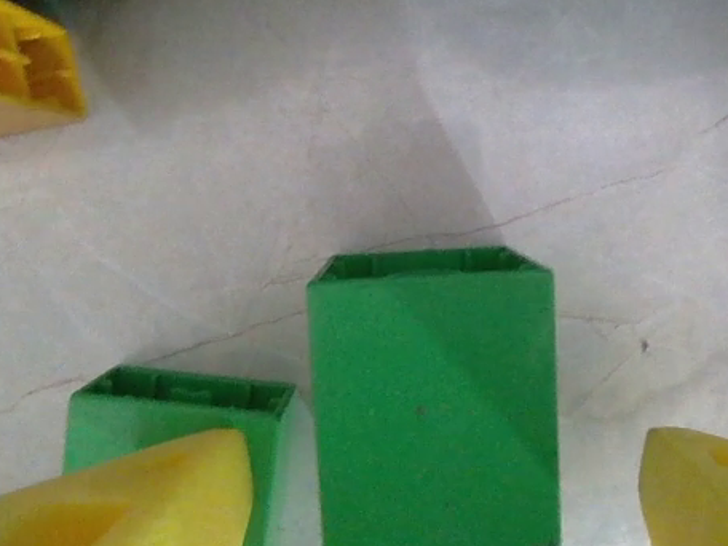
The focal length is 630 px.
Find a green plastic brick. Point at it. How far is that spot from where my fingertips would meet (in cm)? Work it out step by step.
Where the fingertips would meet: at (444, 462), depth ≈ 9.3 cm
Green plastic brick: at (433, 399), depth ≈ 8.1 cm
Forward = object depth - fingertip depth = 8.1 - 9.3 = -1.2 cm
Right of the fingertips ≈ -0.2 cm
Down from the fingertips ≈ -1.3 cm
Distance = sqrt(forward^2 + right^2 + down^2) = sqrt((-1.2)^2 + (-0.2)^2 + (-1.3)^2) = 1.8 cm
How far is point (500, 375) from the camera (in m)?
0.082
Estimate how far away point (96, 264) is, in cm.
10.7
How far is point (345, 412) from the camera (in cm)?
8.0
